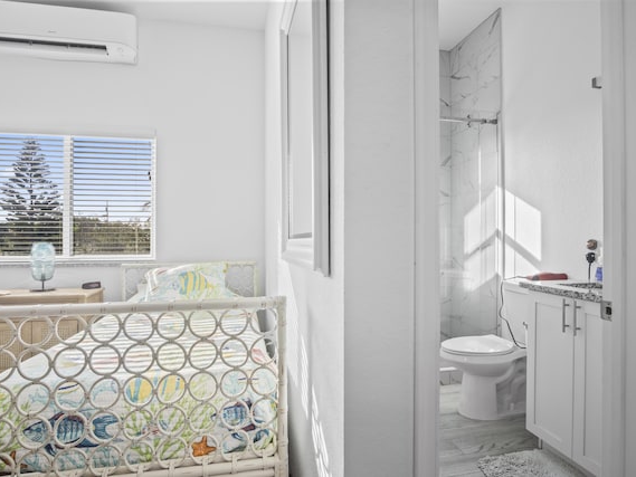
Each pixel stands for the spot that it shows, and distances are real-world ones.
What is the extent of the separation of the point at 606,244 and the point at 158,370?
1.65m

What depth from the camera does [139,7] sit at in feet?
10.2

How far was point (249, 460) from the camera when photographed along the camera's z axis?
1.55 m

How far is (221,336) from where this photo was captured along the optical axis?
2208mm

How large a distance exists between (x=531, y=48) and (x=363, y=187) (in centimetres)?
232

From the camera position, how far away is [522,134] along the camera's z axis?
2672 mm

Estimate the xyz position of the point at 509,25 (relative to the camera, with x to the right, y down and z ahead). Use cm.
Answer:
(132, -147, 281)

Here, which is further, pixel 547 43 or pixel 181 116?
pixel 181 116

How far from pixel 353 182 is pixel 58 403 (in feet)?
4.18

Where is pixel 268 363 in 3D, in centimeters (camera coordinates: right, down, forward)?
(-20, 50, 166)

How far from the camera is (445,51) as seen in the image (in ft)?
11.5

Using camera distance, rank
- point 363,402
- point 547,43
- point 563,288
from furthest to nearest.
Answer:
point 547,43 > point 563,288 > point 363,402

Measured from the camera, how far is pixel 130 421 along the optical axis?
150cm

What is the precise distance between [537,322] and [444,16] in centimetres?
232

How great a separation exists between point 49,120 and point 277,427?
2994mm

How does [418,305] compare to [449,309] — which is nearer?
[418,305]

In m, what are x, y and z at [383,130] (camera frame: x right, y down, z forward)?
(0.16, -0.26, 0.98)

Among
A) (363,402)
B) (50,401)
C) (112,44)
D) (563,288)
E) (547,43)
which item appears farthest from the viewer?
(112,44)

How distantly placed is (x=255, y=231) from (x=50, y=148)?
1.70m

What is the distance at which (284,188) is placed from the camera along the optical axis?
6.64ft

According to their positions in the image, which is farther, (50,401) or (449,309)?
(449,309)

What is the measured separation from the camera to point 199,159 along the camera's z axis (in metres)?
3.43

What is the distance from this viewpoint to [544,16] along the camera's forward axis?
97.5 inches
